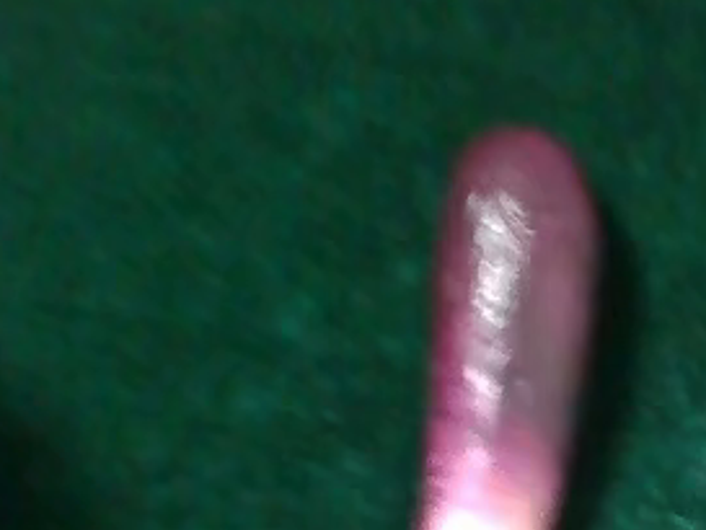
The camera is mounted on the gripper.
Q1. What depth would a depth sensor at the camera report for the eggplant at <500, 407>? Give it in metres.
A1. Roughly 0.397 meters.

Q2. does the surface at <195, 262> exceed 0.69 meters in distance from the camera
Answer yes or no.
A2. No.

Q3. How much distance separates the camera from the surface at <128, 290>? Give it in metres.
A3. Roughly 0.437 meters.

